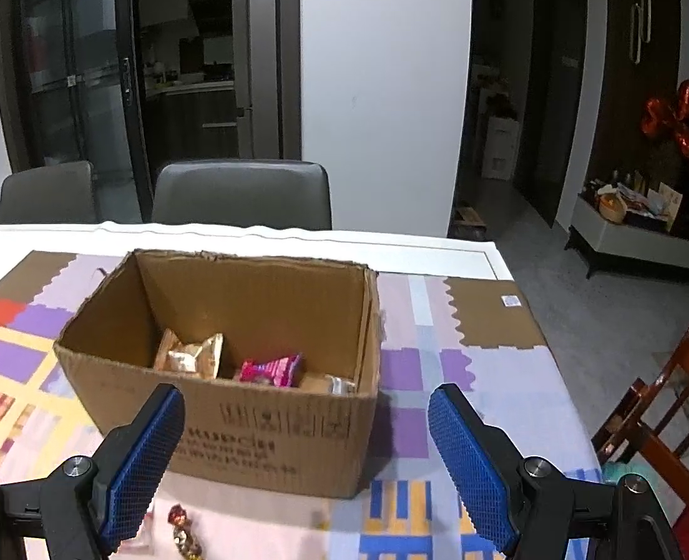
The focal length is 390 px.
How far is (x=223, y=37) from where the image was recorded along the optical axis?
3007 millimetres

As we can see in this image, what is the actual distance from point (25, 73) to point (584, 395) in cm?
293.9

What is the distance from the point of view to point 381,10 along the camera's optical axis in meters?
1.066

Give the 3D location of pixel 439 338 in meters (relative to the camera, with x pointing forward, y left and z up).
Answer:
(0.477, -0.121, -0.073)

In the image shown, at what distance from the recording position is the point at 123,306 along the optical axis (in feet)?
1.036

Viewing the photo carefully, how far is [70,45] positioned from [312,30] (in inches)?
45.14

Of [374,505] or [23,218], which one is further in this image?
[23,218]

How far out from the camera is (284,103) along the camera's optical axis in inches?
50.12

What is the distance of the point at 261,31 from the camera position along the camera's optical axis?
124.1cm

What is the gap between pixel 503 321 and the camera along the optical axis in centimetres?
50.8

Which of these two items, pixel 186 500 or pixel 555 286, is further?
pixel 555 286

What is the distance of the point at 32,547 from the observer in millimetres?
192

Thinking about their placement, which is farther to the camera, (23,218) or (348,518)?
(23,218)

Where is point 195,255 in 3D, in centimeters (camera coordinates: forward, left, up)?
(33.2, 13.5, 2.3)

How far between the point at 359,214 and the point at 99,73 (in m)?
1.327

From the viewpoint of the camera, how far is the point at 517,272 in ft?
6.614

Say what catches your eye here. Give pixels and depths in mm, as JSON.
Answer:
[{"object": "pink packet", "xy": [271, 370], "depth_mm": 366}, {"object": "gold packet", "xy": [191, 354], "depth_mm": 357}]

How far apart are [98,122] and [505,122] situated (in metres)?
3.115
